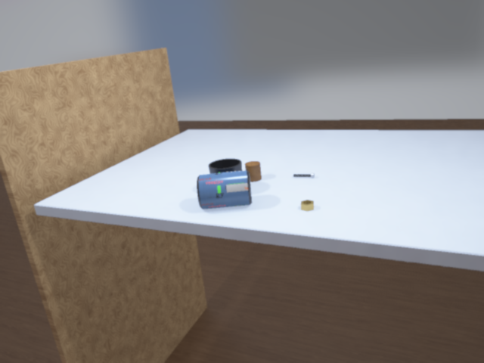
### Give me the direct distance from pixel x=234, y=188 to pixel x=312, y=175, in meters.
0.237 m

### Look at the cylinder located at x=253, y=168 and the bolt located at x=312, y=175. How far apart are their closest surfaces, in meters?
0.078 m

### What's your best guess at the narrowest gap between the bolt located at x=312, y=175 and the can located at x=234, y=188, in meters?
0.145 m

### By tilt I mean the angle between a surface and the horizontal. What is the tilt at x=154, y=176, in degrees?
0°

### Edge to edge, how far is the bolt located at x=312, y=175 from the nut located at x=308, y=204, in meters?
0.155 m

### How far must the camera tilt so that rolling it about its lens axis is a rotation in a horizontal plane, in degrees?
70°

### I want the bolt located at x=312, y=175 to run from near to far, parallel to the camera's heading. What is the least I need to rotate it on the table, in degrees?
70°

